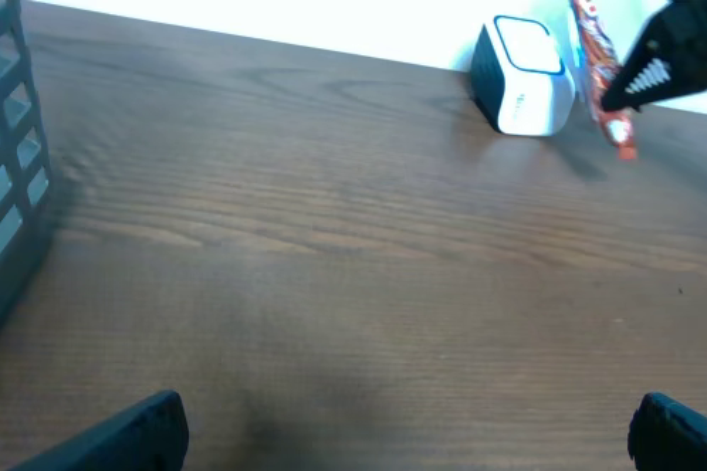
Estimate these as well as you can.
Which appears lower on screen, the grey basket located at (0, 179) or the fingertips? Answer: the fingertips
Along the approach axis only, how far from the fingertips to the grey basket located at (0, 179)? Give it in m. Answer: roughly 0.125m
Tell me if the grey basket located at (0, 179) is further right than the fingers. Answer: no
